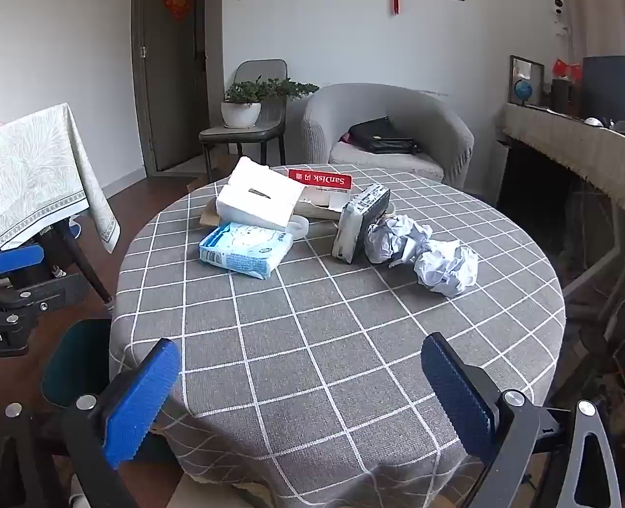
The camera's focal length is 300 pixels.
[INFO] the spot at x=165, y=347 distance to camera: 0.09 m
[INFO] far object the spot at x=157, y=321 vs the spot at x=198, y=19: The spot at x=198, y=19
[INFO] real distance the spot at x=127, y=131 to the spot at x=226, y=460: 2.50 m
[INFO] the spot at x=340, y=111 z distance from camera: 1.42 m
